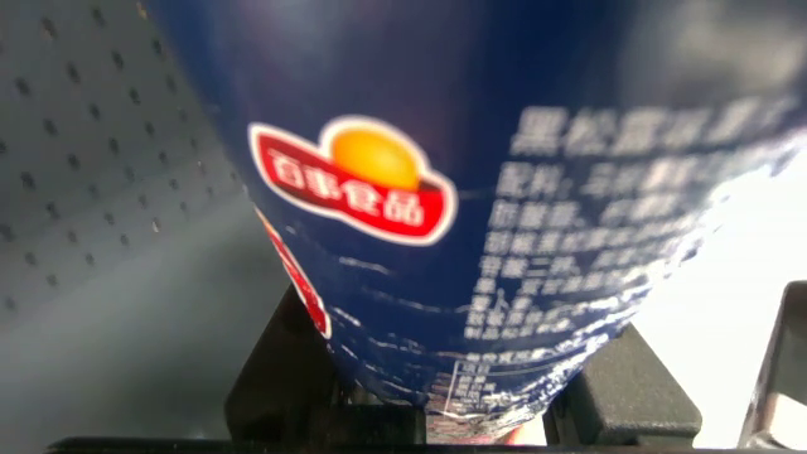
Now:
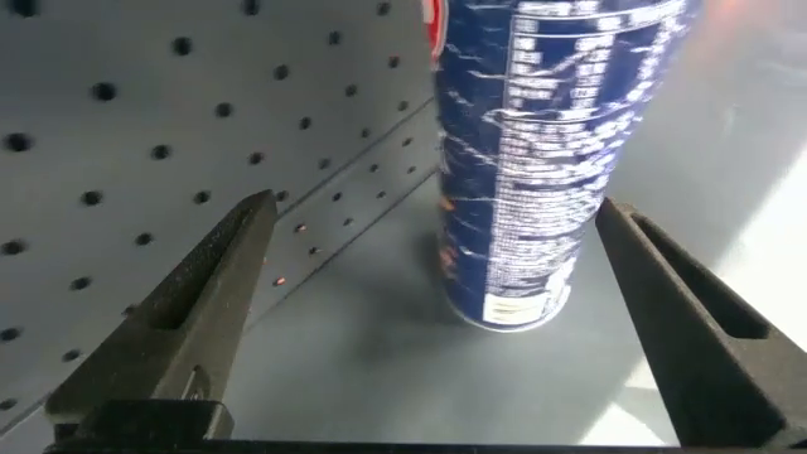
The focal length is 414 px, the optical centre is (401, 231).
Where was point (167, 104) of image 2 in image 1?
[142, 69]
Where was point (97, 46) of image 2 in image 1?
[119, 35]
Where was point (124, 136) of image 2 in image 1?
[118, 80]
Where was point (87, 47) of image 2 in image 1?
[114, 34]
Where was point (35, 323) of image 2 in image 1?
[41, 177]
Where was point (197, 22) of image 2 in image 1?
[165, 34]
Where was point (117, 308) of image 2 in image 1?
[85, 185]
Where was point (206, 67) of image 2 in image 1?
[165, 56]
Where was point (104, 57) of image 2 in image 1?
[120, 40]
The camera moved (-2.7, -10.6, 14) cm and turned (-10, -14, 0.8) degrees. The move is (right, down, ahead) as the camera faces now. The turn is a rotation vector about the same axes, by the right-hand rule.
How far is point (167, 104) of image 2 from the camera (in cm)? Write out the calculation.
In image 1: (142, 69)
Lens distortion: small
With the camera's turn undone = (142, 69) rotated by (10, 14, -0.8) degrees = (249, 7)
Shift in y = 7 − 104 = -97 px
Pixels from centre = 7 − 231 = -224 px
Depth = (focal length × move down − pixels from centre × move ahead) ÷ shift = (414 × (-10.6) − (-224) × 14) ÷ (-97) = (-4388.4 − (-3136)) ÷ (-97) = -1252.4 ÷ (-97) = 12.9 cm
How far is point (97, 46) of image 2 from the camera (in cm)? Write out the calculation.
In image 1: (119, 35)
Lens distortion: small
With the camera's turn undone = (119, 35) rotated by (10, 14, -0.8) degrees = (227, -26)
Shift in x = 227 − 97 = 130 px
Pixels from centre = 227 − 401 = -174 px
Depth = (focal length × move right − pixels from centre × move ahead) ÷ shift = (414 × (-2.7) − (-174) × 14) ÷ 130 = (-1117.8 − (-2436)) ÷ 130 = 1318.2 ÷ 130 = 10.1 cm
